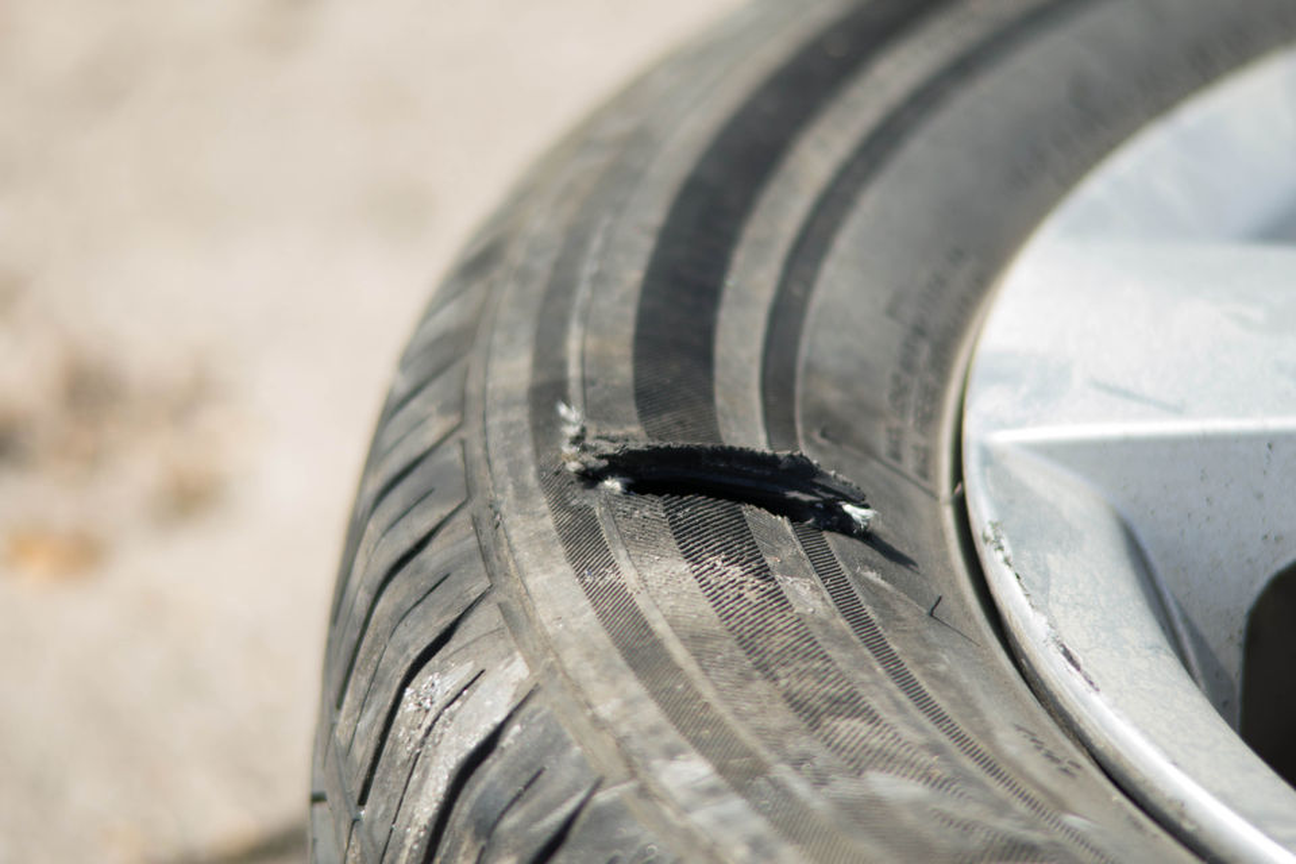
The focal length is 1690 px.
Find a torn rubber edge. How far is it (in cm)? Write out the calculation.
Position in the image: (717, 475)
Endpoints: (563, 443), (876, 513)
Apparent span = √((876 - 563)² + (513 - 443)²) = 321 px
Physical span ≈ 6.0 cm
Depth = focal length × physical span / apparent span = 1690 × 6.0 / 321 = 31.6 cm
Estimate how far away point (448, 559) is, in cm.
31.3
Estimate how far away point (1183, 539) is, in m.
0.331
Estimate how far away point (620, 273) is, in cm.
36.4
